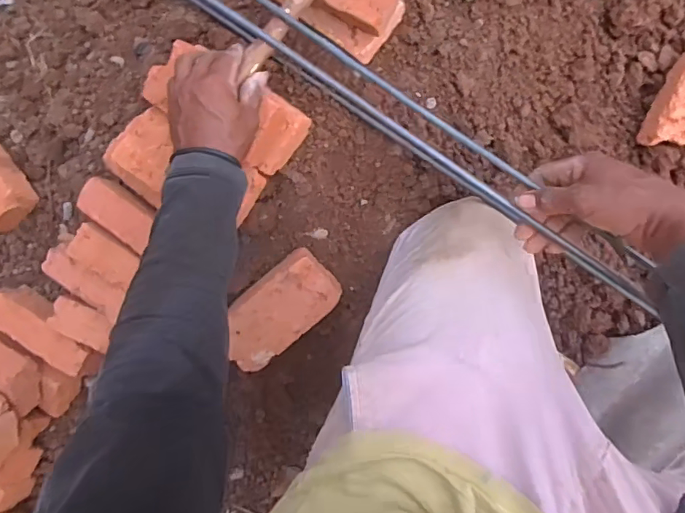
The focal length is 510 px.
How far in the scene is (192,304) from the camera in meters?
0.389

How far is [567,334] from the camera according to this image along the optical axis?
71.2 cm

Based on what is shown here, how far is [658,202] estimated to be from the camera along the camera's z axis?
394 mm

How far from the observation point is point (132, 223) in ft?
1.899

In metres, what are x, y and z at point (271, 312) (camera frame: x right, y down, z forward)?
(-0.088, 0.067, 0.633)

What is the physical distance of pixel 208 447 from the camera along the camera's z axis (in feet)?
1.095

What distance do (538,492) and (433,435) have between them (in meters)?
0.096

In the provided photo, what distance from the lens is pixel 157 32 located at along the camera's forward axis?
0.630 meters

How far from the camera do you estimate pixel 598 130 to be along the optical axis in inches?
25.03

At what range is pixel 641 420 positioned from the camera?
683mm

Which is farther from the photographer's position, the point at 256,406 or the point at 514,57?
the point at 256,406

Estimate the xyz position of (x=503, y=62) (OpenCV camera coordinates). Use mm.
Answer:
(192, -233, 594)

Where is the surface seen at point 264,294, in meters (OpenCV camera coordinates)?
(-0.096, 0.045, 0.627)

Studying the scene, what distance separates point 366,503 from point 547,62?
533 mm

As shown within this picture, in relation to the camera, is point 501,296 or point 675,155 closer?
point 501,296

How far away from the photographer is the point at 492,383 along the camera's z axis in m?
0.462

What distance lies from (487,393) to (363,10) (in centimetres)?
38.4

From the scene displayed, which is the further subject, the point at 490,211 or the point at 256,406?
the point at 256,406

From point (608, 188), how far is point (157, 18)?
22.24 inches

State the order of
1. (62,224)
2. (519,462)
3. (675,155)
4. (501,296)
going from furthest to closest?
(62,224) > (675,155) > (501,296) > (519,462)

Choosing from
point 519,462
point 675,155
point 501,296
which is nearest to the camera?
point 519,462

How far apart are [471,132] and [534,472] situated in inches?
14.85

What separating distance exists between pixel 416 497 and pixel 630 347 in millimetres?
416
